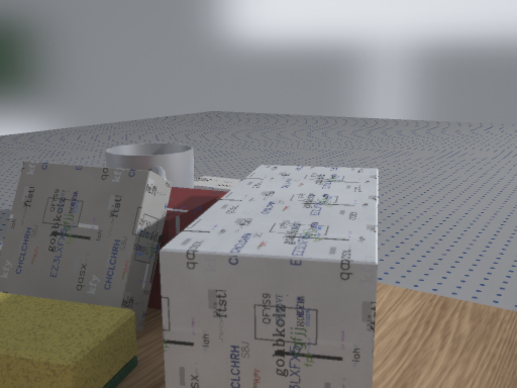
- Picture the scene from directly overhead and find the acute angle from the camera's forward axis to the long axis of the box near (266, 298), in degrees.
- Roughly 12°.
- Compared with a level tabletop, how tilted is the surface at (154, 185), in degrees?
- Roughly 90°.
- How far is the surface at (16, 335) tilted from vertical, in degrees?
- Roughly 90°.
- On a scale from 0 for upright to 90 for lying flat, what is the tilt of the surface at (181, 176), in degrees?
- Roughly 2°.
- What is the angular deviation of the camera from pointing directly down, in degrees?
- Roughly 77°.
